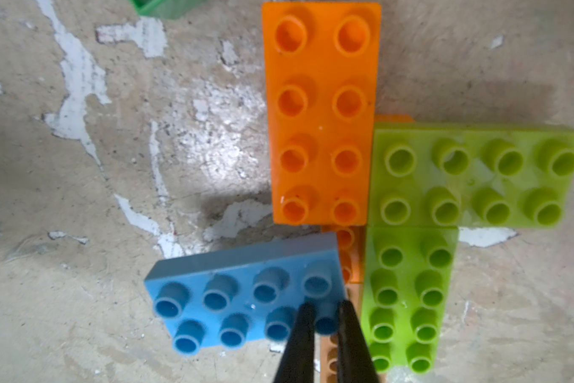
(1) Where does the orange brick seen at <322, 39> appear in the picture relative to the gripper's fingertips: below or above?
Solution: The orange brick seen at <322, 39> appears above the gripper's fingertips in the picture.
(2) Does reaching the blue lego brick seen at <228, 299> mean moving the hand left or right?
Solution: I'd say left.
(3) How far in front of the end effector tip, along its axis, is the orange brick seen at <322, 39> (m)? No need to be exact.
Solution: About 0.02 meters.
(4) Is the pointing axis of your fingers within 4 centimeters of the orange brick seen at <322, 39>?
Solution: no
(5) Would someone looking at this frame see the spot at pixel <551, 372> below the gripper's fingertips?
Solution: Yes.
